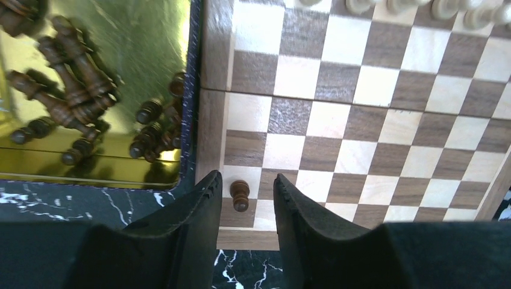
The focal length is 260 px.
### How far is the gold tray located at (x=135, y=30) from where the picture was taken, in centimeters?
18.2

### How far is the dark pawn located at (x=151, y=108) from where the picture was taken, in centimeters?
19.1

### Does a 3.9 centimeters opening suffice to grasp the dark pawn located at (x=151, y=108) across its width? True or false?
True.

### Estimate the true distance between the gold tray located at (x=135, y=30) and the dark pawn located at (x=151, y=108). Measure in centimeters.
5.5

